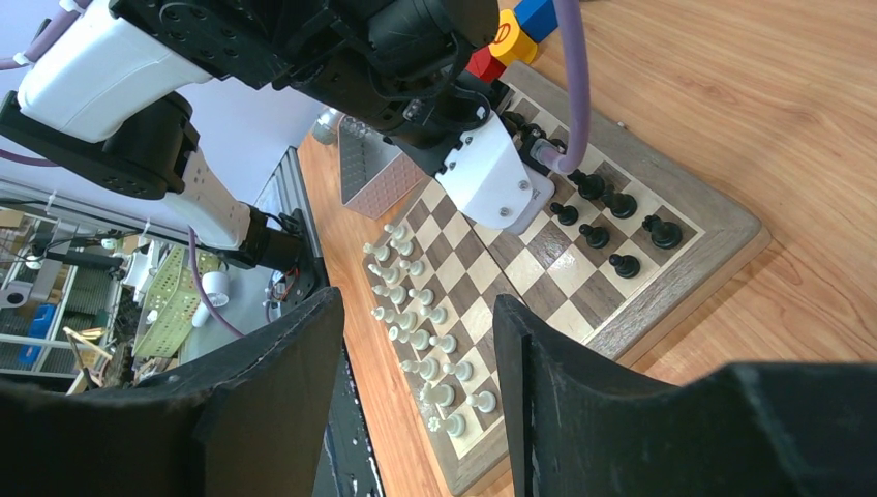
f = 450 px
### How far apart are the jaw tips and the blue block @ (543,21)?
15.7 inches

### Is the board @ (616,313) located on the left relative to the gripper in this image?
No

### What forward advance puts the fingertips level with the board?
2.8 inches

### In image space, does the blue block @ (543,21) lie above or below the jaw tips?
Above

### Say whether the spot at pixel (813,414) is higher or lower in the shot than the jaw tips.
Lower

